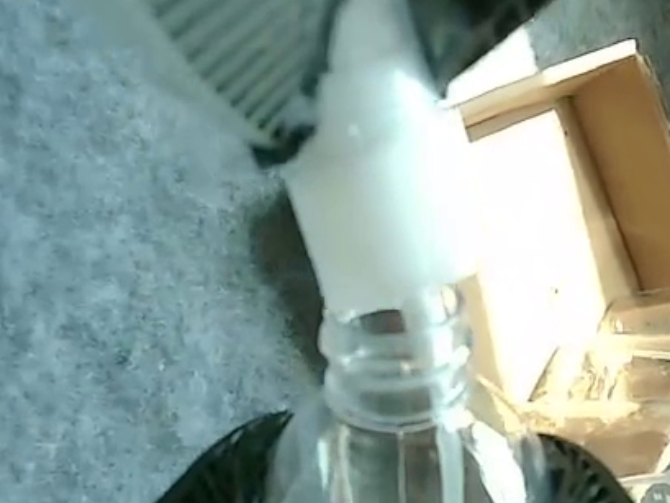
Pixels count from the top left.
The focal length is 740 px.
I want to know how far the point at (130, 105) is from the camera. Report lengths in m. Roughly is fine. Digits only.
0.22
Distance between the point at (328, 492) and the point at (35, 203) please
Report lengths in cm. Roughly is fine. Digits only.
13
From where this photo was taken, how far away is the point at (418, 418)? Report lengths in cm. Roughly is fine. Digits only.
10
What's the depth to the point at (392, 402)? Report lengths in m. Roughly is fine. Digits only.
0.10
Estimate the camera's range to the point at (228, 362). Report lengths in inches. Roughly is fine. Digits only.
9
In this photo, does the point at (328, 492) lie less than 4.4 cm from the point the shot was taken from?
No
